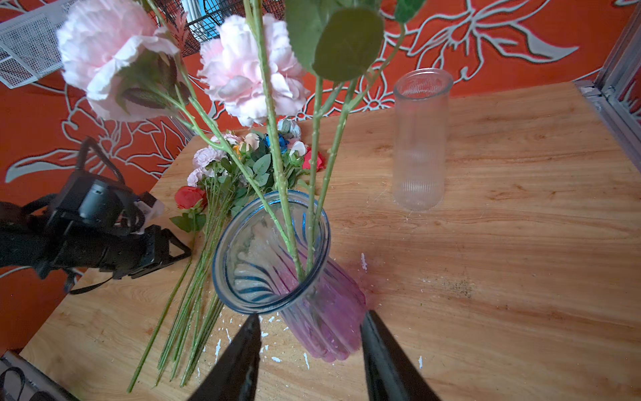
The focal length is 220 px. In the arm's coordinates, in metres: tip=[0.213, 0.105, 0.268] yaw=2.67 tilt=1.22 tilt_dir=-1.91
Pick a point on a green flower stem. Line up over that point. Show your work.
Green flower stem: pixel (310, 227)
Where the gripper would land: (381, 378)
Offset right in the image ≈ -0.014 m
Offset up in the image ≈ 0.075 m
Image right, in the arm's axes = (cos(yaw), sin(yaw)) = (cos(2.67), sin(2.67)) = (-0.891, 0.454)
Image up, in the arm's axes = (-sin(yaw), cos(yaw)) = (-0.454, -0.891)
Move = offset right · image right + offset up · image up = -0.014 · (-0.891, 0.454) + 0.075 · (-0.454, -0.891) = (-0.022, -0.073) m
Goal = tip + move = (0.213, 0.105) + (-0.022, -0.073) = (0.191, 0.032) m
Length of the move = √((-0.022)² + (-0.073)²) = 0.076 m
Already lined up (within 0.02 m)? 0.076 ≥ 0.02, so no
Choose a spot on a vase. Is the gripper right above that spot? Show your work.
Vase: pixel (321, 323)
Where the gripper would land: (381, 378)
Offset right in the image ≈ -0.040 m
Offset up in the image ≈ 0.036 m
Image right, in the arm's axes = (cos(yaw), sin(yaw)) = (cos(2.67), sin(2.67)) = (-0.891, 0.454)
Image up, in the arm's axes = (-sin(yaw), cos(yaw)) = (-0.454, -0.891)
Move = offset right · image right + offset up · image up = -0.040 · (-0.891, 0.454) + 0.036 · (-0.454, -0.891) = (0.019, -0.050) m
Goal = tip + move = (0.213, 0.105) + (0.019, -0.050) = (0.232, 0.055) m
Length of the move = √(0.019² + (-0.050)²) = 0.053 m
Lined up (within 0.02 m)? 0.053 ≥ 0.02, so no
